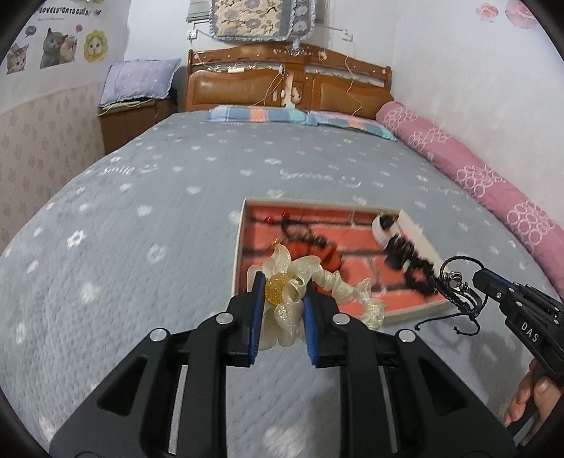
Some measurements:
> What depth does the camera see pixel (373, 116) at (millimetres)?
approx. 1546 millimetres
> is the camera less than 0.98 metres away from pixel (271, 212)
yep
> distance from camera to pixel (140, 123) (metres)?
approx. 1.26 metres
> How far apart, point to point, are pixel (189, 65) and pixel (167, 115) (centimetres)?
approx. 48 centimetres
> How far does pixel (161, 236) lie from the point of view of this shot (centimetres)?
approx. 33 centimetres
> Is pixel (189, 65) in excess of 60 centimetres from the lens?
yep
